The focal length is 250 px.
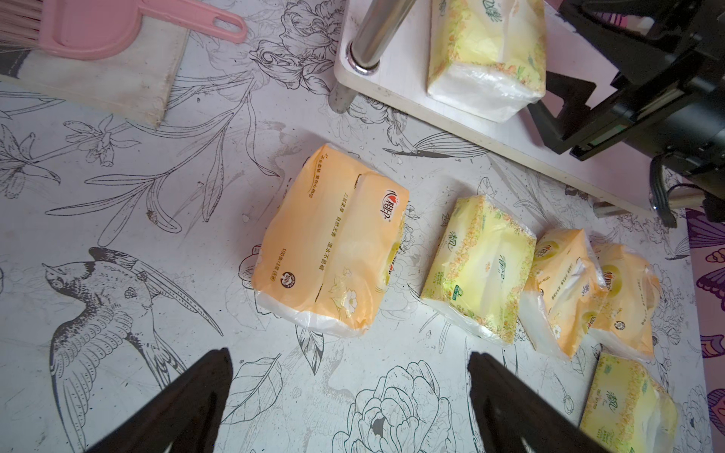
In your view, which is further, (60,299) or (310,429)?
(310,429)

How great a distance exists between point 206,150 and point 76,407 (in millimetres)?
189

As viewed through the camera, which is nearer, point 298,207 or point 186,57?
point 298,207

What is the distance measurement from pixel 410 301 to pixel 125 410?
242mm

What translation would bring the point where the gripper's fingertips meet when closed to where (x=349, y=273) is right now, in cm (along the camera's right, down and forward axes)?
(-0.2, -1.3, 10.3)

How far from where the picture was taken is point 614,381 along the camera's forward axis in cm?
33.3

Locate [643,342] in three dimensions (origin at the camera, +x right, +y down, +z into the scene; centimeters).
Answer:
(38.9, 15.0, 33.7)

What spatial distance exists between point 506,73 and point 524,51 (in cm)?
3.9

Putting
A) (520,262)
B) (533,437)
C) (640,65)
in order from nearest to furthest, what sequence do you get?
(533,437) → (640,65) → (520,262)

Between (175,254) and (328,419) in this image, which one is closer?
(175,254)

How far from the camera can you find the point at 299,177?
20.6 centimetres

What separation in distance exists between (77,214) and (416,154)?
0.305 m

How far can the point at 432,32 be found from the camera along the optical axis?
0.778ft

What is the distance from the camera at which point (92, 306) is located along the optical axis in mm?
178

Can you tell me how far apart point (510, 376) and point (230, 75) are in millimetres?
283

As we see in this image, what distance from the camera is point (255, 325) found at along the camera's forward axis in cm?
21.2

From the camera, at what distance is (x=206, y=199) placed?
213mm

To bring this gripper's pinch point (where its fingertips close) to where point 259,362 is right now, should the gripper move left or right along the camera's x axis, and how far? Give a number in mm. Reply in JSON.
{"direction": "left", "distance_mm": 76}

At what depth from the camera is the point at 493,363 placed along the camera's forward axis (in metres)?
0.084

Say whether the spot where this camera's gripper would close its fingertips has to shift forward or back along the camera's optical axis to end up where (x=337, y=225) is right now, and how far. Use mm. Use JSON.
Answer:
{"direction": "forward", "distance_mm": 108}

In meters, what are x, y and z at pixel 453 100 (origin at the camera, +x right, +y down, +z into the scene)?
(0.091, -0.101, 0.227)

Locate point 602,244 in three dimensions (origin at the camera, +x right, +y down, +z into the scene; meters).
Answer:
(0.376, 0.032, 0.379)

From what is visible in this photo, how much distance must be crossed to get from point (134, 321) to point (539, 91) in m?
0.363

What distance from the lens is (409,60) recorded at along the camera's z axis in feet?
0.756

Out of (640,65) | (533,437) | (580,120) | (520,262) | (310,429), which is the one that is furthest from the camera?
(520,262)

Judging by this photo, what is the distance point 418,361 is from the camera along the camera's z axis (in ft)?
0.859

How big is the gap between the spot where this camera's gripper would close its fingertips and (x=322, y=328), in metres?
0.104
